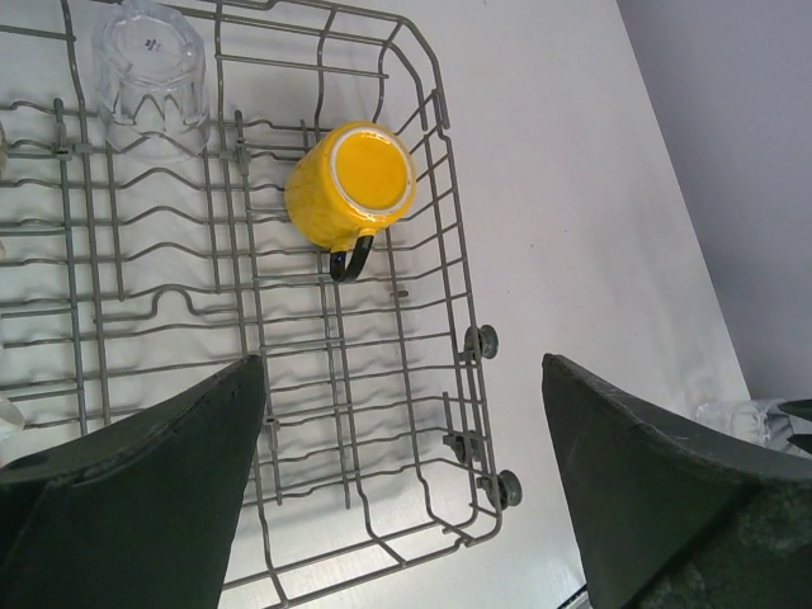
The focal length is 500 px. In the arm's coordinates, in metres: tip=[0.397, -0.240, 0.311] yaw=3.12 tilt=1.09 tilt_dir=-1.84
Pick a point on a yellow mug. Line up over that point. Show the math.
Yellow mug: pixel (350, 187)
Spot straight below the gripper: (257, 380)
Gap right in the image ≈ 0.048 m
Gap up in the image ≈ 0.141 m
Image right, in the arm's axes = (cos(yaw), sin(yaw)) = (cos(3.12), sin(3.12)) = (-1.000, 0.022)
Image up, in the arm's axes = (-sin(yaw), cos(yaw)) = (-0.022, -1.000)
Move = gap right × image right + gap up × image up = 0.048 × (-1.000, 0.022) + 0.141 × (-0.022, -1.000) = (-0.051, -0.140) m
Goal = tip + move = (0.397, -0.240) + (-0.051, -0.140) = (0.346, -0.380) m
Distance to move = √((-0.051)² + (-0.140)²) = 0.149 m
Lined up before moving (within 0.02 m)? 0.149 ≥ 0.02, so no
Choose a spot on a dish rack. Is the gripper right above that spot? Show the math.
Dish rack: pixel (147, 275)
Spot straight below the gripper: (257, 380)
Gap right in the image ≈ -0.087 m
Gap up in the image ≈ 0.081 m
Image right, in the arm's axes = (cos(yaw), sin(yaw)) = (cos(3.12), sin(3.12)) = (-1.000, 0.022)
Image up, in the arm's axes = (-sin(yaw), cos(yaw)) = (-0.022, -1.000)
Move = gap right × image right + gap up × image up = -0.087 × (-1.000, 0.022) + 0.081 × (-0.022, -1.000) = (0.085, -0.083) m
Goal = tip + move = (0.397, -0.240) + (0.085, -0.083) = (0.482, -0.323) m
Distance to move = √(0.085² + (-0.083)²) = 0.119 m
Lined up (within 0.02 m)? 0.119 ≥ 0.02, so no
